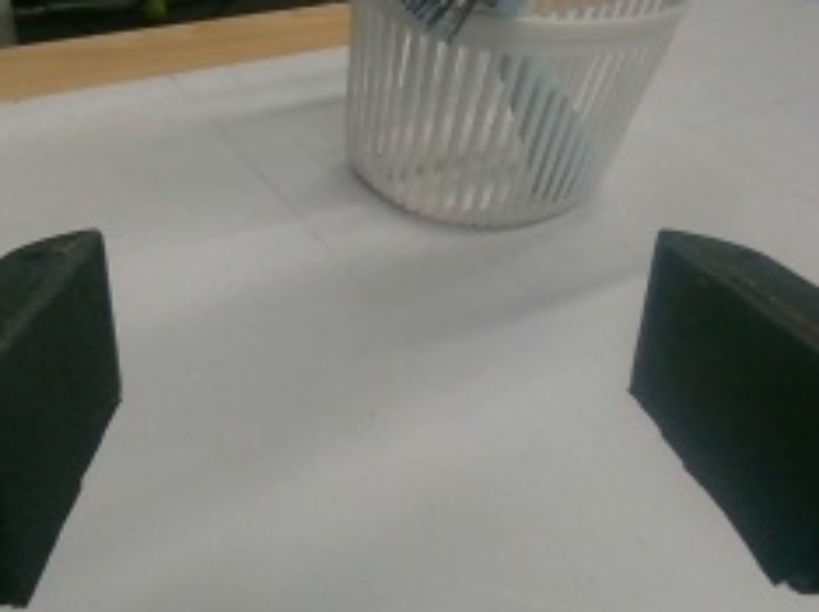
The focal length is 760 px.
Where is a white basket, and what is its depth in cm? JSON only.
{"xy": [484, 117], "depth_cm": 28.7}
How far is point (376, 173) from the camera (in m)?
0.328
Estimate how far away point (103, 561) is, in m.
0.200
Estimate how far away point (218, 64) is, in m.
0.454
